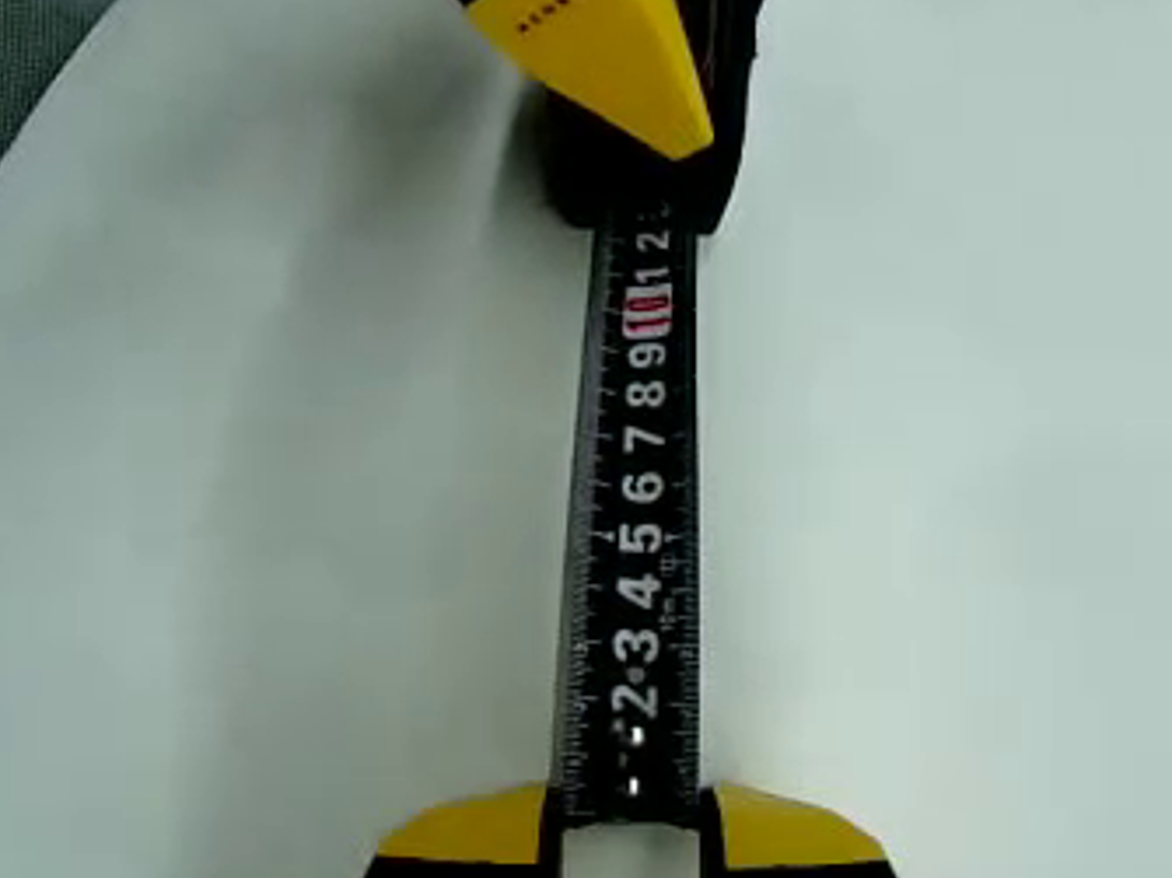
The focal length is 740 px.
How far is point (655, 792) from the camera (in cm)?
10.9
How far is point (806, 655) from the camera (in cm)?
13.6
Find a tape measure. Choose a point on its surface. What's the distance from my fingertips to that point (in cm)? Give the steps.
Where the fingertips would meet: pixel (664, 776), depth ≈ 12.5 cm
Tape measure: pixel (624, 746), depth ≈ 11.2 cm
Forward = object depth - fingertip depth = 11.2 - 12.5 = -1.3 cm
Right of the fingertips ≈ -0.7 cm
Down from the fingertips ≈ -1.2 cm
Distance = √(forward² + right² + down²) = √((-1.3)² + (-0.7)² + (-1.2)²) = 1.9 cm
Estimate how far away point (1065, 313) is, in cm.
16.5
